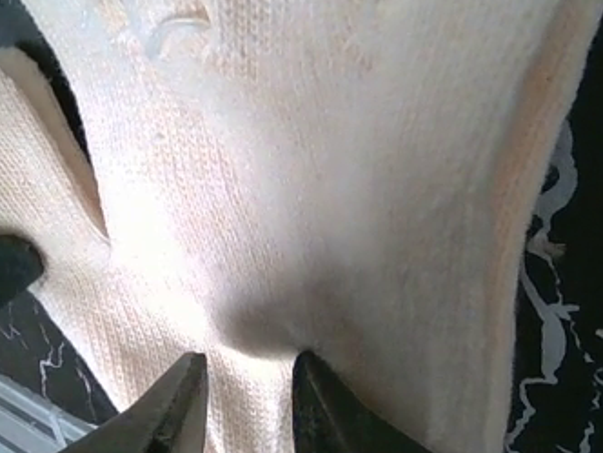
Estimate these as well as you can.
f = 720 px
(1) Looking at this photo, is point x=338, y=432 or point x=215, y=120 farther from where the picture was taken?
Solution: Given point x=338, y=432 and point x=215, y=120, the farther one from the lens is point x=215, y=120.
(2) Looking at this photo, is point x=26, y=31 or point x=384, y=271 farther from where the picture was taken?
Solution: Given point x=26, y=31 and point x=384, y=271, the farther one from the lens is point x=26, y=31.
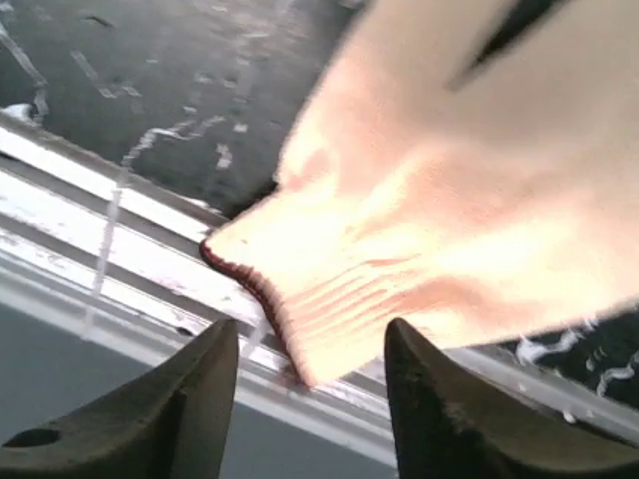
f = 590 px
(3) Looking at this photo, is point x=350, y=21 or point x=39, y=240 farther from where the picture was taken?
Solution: Given point x=350, y=21 and point x=39, y=240, the farther one from the lens is point x=39, y=240.
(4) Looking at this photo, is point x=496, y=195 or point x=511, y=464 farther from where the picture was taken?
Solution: Given point x=496, y=195 and point x=511, y=464, the farther one from the lens is point x=496, y=195.
